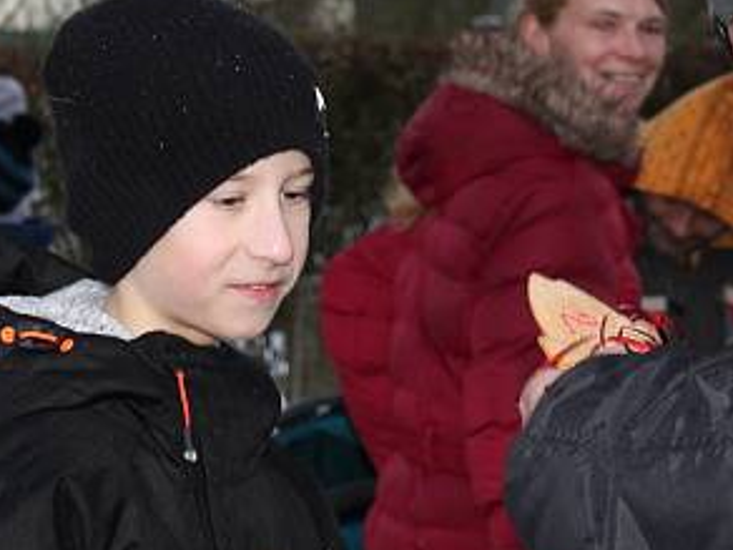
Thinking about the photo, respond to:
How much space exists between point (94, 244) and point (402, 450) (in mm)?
1530

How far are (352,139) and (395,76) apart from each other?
1.52 feet

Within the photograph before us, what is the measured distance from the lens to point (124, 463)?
2.44 metres

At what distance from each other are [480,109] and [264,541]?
159 centimetres

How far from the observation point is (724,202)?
4837mm

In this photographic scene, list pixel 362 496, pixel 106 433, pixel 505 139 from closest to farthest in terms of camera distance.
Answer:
pixel 106 433, pixel 505 139, pixel 362 496

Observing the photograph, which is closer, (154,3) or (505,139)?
(154,3)

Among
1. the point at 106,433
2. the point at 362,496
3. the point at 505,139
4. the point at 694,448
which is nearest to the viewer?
the point at 694,448

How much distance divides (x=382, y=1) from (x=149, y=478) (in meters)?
22.8

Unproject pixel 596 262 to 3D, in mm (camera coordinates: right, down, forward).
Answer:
(409, -22, 3851)

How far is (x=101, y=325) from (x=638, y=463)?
1134mm

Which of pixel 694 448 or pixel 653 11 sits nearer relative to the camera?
pixel 694 448

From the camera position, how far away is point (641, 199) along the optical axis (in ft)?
16.2

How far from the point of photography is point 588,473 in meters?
1.70

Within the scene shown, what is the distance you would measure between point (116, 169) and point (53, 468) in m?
0.43

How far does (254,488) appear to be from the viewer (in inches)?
102

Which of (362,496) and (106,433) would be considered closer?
(106,433)

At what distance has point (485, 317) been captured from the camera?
377cm

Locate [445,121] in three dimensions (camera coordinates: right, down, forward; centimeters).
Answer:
(15, -29, 404)

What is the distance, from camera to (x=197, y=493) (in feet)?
8.26

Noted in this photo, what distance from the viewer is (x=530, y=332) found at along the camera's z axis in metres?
3.71

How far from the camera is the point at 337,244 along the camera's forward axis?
12443 mm

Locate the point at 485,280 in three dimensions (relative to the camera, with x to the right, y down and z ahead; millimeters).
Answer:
(211, 9, 3837)
